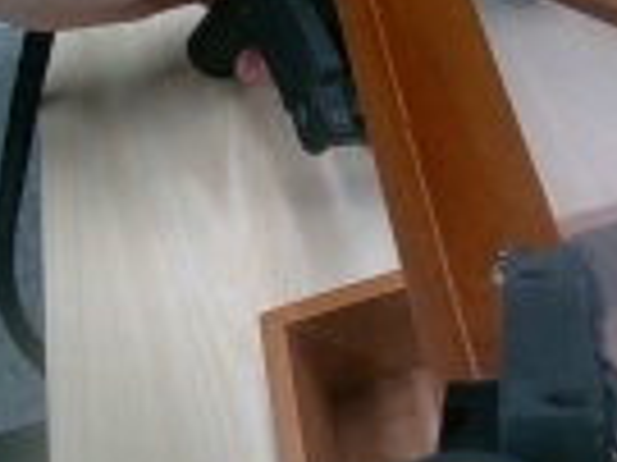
sensor-to-spot at pixel x=148, y=331 distance: 14.8 in
viewer distance to the spot at pixel x=299, y=16: 13.2 in
camera depth of the spot at pixel x=198, y=43: 16.7 in
distance from the spot at pixel x=198, y=43 to the spot at pixel x=47, y=134: 3.0 in
